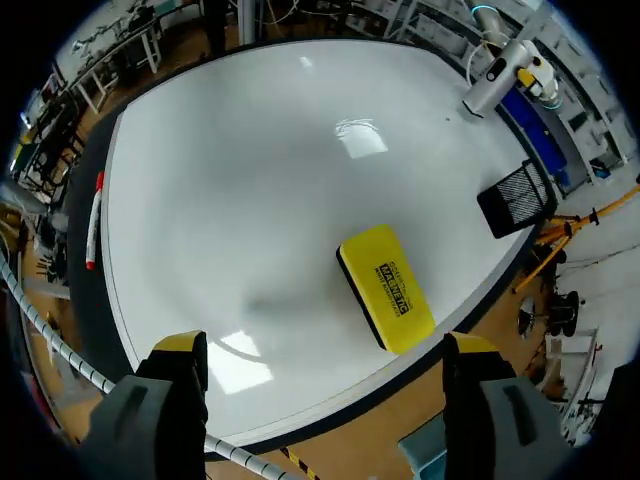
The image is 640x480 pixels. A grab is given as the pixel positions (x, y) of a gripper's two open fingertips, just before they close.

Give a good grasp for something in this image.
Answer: [[340, 300], [415, 274]]

